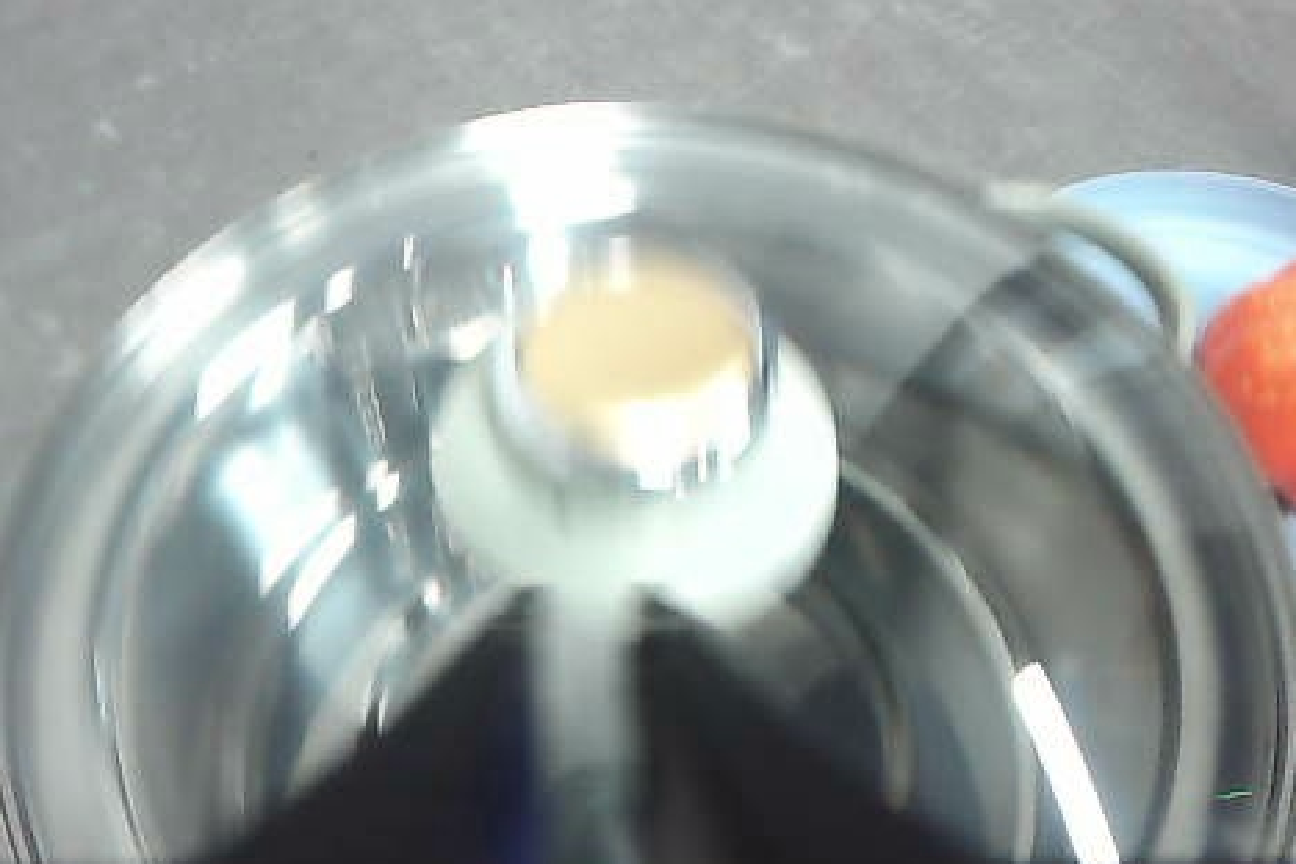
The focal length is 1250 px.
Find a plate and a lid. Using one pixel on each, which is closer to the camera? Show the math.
Plate: at (1225, 231), depth: about 45.2 cm
Lid: at (594, 355), depth: about 19.4 cm
Compare the depths: 19.4 < 45.2
Answer: lid
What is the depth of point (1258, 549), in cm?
23.4
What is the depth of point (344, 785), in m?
0.09
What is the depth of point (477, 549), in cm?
20.6
